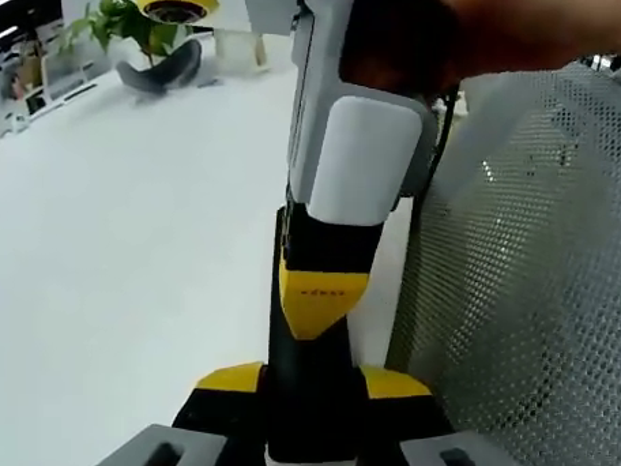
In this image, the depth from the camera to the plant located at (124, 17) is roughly thirty-five centimetres.
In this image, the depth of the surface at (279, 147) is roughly twenty-eight centimetres.
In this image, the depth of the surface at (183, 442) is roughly five centimetres.
